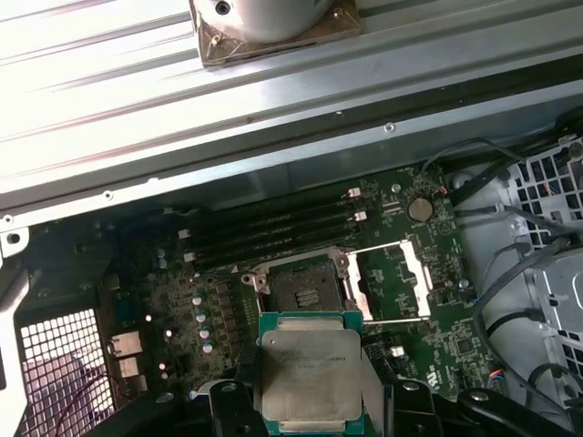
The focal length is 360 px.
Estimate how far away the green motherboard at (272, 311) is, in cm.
30.7
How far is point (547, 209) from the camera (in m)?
0.289
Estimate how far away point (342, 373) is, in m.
0.154
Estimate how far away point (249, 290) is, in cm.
31.4
